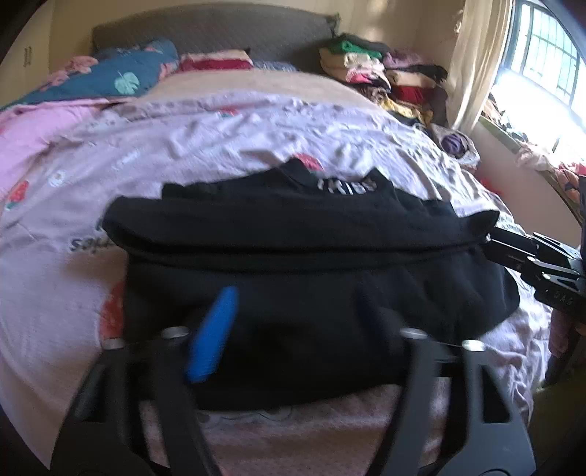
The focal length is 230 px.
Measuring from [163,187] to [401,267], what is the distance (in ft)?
0.77

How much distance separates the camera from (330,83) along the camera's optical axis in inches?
44.09

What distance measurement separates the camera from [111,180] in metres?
0.22

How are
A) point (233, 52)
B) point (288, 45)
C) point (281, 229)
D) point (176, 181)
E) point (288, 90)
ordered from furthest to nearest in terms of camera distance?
point (288, 45) > point (233, 52) > point (288, 90) > point (176, 181) > point (281, 229)

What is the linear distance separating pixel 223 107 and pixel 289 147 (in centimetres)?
22.2

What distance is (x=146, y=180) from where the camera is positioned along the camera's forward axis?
0.23m

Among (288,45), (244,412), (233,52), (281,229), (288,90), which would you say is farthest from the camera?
(288,45)

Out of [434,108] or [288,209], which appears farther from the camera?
[434,108]

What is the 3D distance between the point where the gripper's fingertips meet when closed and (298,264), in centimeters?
3.2

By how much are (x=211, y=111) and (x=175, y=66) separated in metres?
0.98

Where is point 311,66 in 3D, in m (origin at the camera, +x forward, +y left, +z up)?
(1.489, -0.158, 1.378)

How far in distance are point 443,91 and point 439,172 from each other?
1.51 meters

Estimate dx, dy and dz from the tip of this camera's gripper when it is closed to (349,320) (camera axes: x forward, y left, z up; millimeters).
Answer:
(7, -37, -22)

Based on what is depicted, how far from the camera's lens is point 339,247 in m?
0.17

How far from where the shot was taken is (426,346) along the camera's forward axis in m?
0.07

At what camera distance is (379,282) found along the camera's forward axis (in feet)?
0.55

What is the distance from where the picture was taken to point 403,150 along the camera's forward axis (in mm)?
469

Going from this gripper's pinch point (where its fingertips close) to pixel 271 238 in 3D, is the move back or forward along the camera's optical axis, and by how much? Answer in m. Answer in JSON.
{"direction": "forward", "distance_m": 0.029}

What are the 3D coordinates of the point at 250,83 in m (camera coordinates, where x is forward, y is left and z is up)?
(0.820, 0.186, 0.658)

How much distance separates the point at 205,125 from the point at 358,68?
1.36 metres

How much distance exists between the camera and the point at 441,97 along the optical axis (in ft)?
4.16

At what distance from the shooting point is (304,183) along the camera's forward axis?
262mm

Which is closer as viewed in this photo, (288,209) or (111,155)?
(288,209)

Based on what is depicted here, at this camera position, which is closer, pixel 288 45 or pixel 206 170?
pixel 206 170

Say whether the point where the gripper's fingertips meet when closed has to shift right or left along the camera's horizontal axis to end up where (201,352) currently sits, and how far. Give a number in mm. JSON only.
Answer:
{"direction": "left", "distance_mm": 34}

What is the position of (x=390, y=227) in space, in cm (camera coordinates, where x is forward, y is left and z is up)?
(19.0, -8.8, 0.5)

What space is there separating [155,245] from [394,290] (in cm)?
18.2
